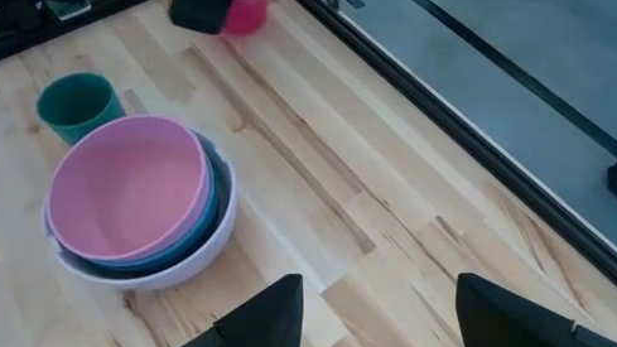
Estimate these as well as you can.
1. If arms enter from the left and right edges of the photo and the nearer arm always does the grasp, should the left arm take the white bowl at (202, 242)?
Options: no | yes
yes
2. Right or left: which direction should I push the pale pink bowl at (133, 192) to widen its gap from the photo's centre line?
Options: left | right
left
